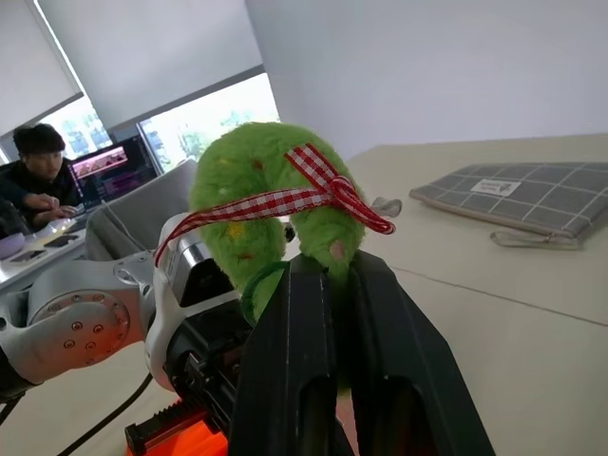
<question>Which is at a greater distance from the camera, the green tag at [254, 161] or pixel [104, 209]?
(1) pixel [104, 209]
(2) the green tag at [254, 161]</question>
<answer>1</answer>
